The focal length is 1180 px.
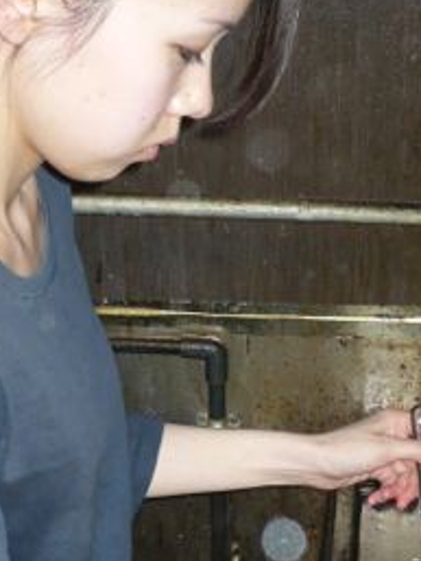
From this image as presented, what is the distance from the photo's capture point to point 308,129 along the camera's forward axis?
3.73m

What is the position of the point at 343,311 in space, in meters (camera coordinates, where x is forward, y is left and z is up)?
(3.83, -0.43, -0.10)

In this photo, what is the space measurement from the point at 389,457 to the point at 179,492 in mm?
476

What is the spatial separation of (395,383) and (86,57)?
2475 mm

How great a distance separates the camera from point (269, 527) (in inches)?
160

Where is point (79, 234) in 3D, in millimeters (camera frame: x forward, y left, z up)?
(3931, 421, 143)

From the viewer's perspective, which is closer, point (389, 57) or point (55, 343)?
point (55, 343)

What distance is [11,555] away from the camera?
1.64 meters

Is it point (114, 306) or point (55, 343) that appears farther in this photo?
point (114, 306)

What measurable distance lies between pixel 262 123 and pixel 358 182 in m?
0.35

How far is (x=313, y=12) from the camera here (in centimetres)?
364

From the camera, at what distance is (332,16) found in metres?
3.64

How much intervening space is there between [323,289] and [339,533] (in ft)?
3.68

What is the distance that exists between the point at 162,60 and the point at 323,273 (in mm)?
2392

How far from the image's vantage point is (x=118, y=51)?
1494 millimetres

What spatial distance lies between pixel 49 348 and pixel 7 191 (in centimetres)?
23

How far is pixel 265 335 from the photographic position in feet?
12.6

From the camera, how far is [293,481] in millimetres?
2480

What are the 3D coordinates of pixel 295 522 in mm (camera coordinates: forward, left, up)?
(4058, -294, -841)

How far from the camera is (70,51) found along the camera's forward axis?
1500 millimetres

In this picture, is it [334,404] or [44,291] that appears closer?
[44,291]
